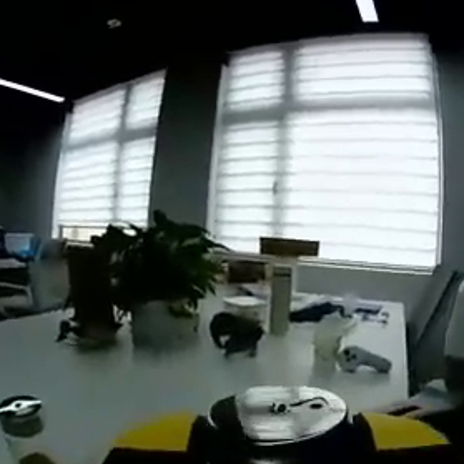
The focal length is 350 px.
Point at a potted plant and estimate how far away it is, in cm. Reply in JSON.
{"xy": [163, 265], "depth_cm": 88.5}
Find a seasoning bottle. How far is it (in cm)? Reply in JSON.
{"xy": [19, 411], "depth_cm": 25.4}
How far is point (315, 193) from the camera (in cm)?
243.1
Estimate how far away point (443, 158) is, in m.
1.997
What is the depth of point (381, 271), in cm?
223.6
